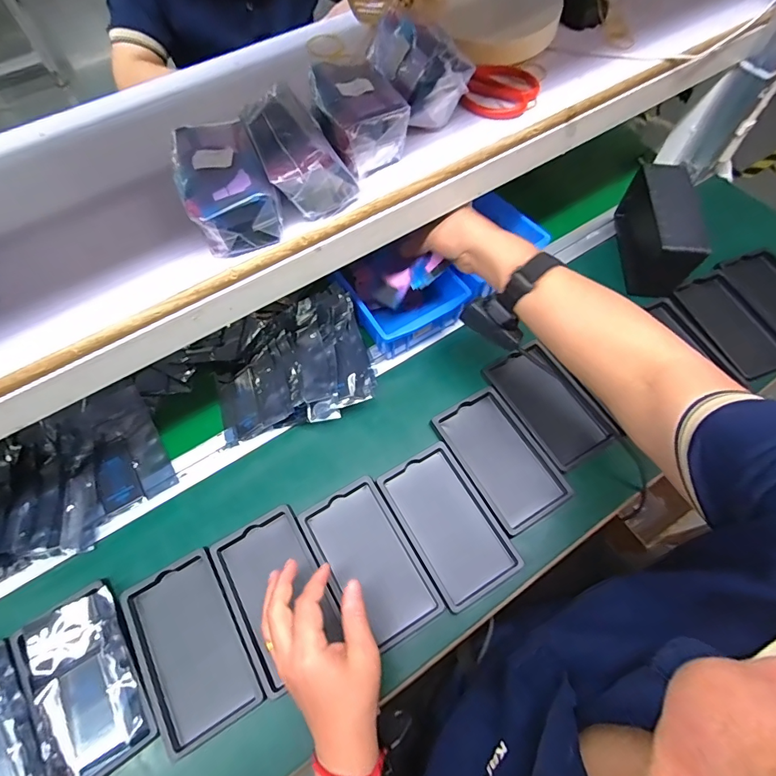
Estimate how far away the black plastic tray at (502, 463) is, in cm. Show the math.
Endpoints: (463, 402), (542, 517)
True span ≈ 16.6 cm
Span in the image = √((542 − 463)² + (517 − 402)²) = 140 px
Focal length ≈ 420 px
Depth = focal length × true span / span in the image = 420 × 16.6 / 140 = 49.8 cm
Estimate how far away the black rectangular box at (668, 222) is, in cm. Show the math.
Endpoints: (661, 164), (661, 297)
True span ≈ 18.5 cm
Span in the image = 297 − 164 = 133 px
Depth = focal length × true span / span in the image = 420 × 18.5 / 133 = 58.4 cm
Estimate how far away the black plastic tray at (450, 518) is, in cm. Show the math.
Endpoints: (406, 463), (489, 588)
True span ≈ 16.8 cm
Span in the image = √((489 − 406)² + (588 − 463)²) = 150 px
Depth = focal length × true span / span in the image = 420 × 16.8 / 150 = 47.0 cm
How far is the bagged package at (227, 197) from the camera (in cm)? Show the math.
Endpoints: (202, 124), (248, 253)
True span ≈ 11.2 cm
Span in the image = √((248 − 202)² + (253 − 124)²) = 137 px
Depth = focal length × true span / span in the image = 420 × 11.2 / 137 = 34.3 cm
